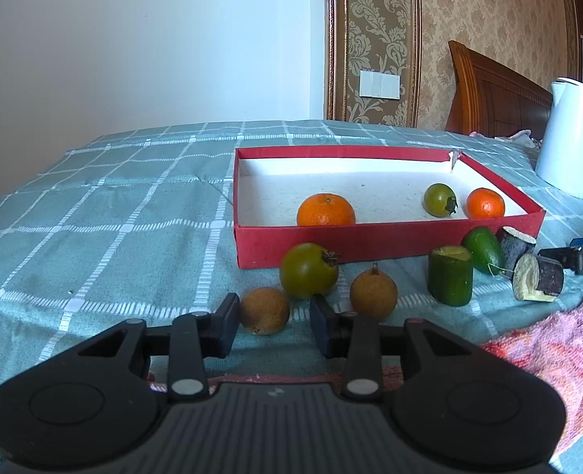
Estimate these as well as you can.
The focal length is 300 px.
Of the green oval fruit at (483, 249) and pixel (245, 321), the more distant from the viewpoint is the green oval fruit at (483, 249).
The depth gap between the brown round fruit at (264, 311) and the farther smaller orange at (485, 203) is 10.6cm.
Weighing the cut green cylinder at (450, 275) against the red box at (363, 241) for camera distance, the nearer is the cut green cylinder.
